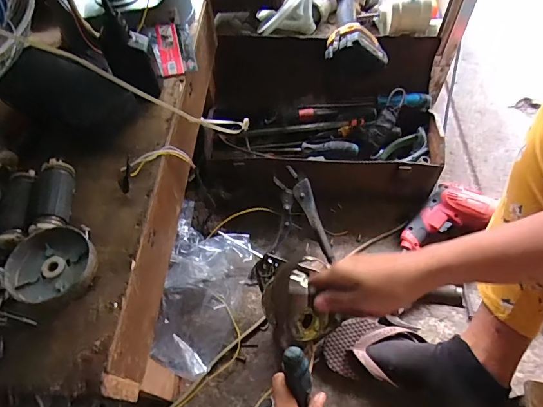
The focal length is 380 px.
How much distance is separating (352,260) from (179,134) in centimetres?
35.8

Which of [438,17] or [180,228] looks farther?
[438,17]

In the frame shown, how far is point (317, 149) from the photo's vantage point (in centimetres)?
77.8

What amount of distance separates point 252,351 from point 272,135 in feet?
1.397

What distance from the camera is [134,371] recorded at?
0.414 m

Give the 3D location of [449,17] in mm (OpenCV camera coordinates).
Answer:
(339, -354, 731)

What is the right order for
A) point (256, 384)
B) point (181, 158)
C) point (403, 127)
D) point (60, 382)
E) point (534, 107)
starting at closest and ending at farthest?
point (60, 382) < point (181, 158) < point (256, 384) < point (403, 127) < point (534, 107)

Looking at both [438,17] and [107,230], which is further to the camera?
[438,17]

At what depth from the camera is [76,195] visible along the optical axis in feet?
1.498

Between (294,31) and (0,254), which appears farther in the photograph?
(294,31)

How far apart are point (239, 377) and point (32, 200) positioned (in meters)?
0.427

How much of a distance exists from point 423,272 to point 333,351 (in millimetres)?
326

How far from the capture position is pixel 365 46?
2.351 ft

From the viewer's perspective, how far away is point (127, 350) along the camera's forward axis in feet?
1.276

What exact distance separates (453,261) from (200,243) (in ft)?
1.519

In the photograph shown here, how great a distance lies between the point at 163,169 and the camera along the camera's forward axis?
0.483 metres

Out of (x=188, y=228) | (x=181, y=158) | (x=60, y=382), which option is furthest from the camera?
(x=188, y=228)

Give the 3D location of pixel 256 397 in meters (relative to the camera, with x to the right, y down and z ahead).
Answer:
(-0.024, 0.317, 0.628)

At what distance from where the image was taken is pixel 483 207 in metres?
0.726

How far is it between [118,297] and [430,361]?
436mm

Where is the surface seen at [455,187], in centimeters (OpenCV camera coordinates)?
(36.0, -3.1, 75.4)

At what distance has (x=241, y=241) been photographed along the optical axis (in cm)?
72.9

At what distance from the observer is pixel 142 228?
1.407 ft
